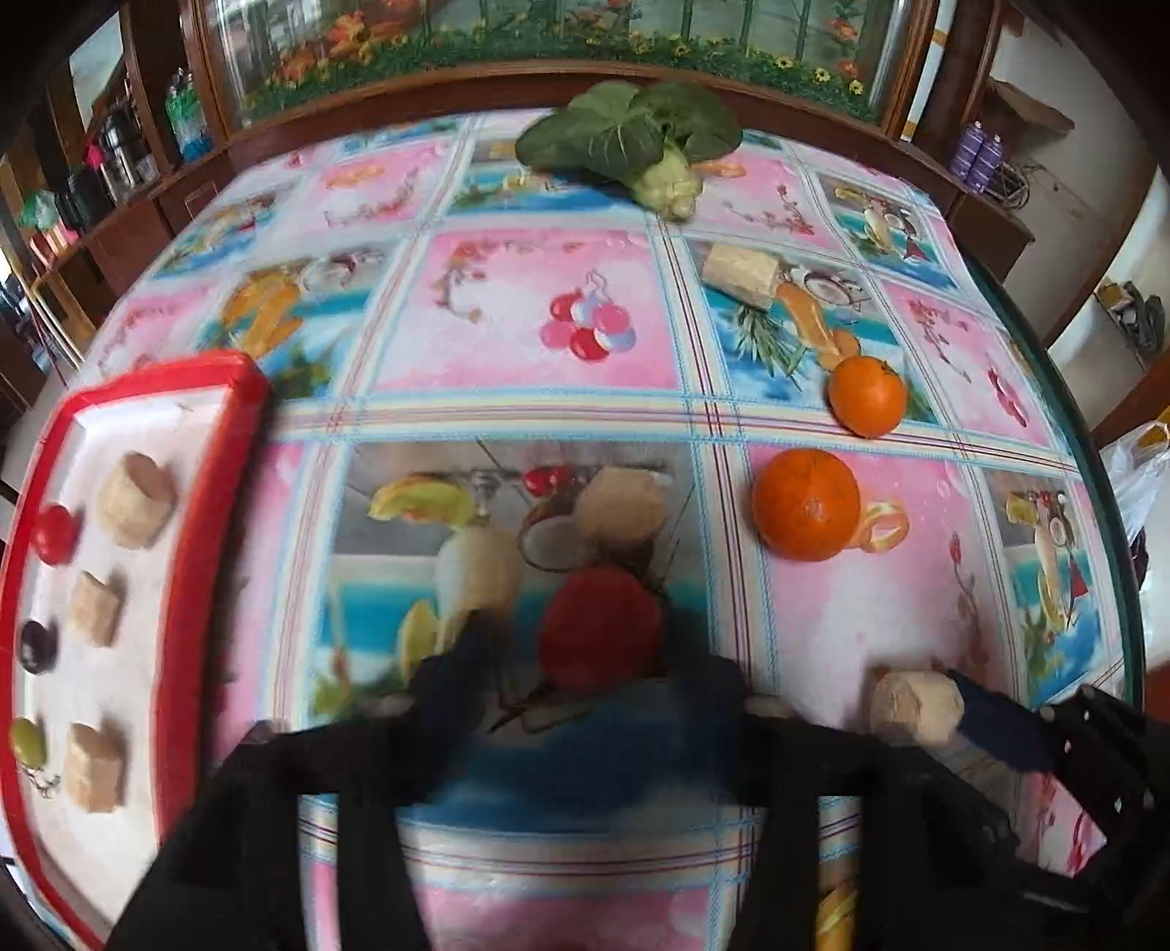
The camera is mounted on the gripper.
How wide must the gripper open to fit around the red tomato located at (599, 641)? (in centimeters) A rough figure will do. 3cm.
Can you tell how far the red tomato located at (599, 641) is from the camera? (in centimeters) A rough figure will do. 10cm.
